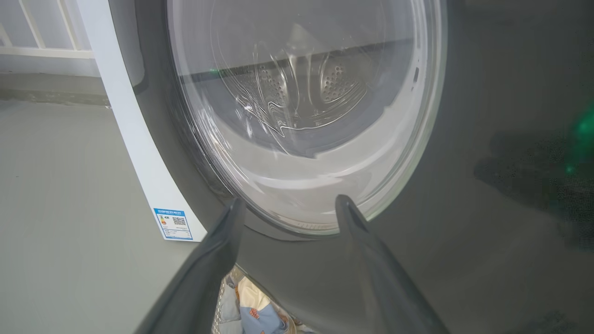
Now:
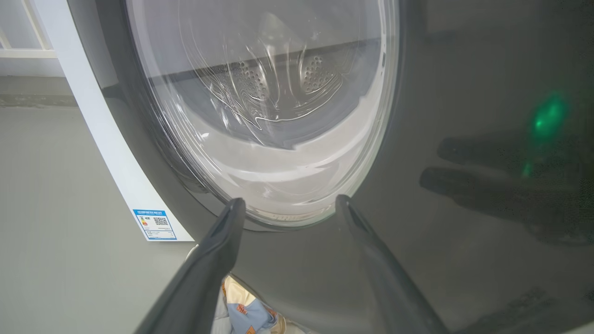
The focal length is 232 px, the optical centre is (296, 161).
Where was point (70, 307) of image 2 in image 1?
[89, 300]
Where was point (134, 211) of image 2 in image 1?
[155, 210]
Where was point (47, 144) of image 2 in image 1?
[73, 141]
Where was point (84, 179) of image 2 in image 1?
[107, 176]
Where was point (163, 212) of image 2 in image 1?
[182, 213]
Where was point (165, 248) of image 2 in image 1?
[181, 248]
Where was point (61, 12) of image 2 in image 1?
[102, 20]
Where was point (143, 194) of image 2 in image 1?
[166, 194]
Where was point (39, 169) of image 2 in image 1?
[65, 163]
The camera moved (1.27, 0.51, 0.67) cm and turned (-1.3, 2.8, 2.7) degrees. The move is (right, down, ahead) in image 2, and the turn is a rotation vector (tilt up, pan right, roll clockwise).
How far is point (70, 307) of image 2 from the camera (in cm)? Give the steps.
In image 1: (89, 300)
Lens distortion: too large to triangulate
Estimated depth ≈ 41.0 cm
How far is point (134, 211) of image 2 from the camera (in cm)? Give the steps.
In image 1: (155, 210)
Lens distortion: small
With the camera's turn undone = (155, 210) rotated by (1.3, -2.8, -2.7) degrees = (142, 213)
Parallax in x = 142 − 134 = 8 px, too small to triangulate
Estimated depth ≈ 45.9 cm
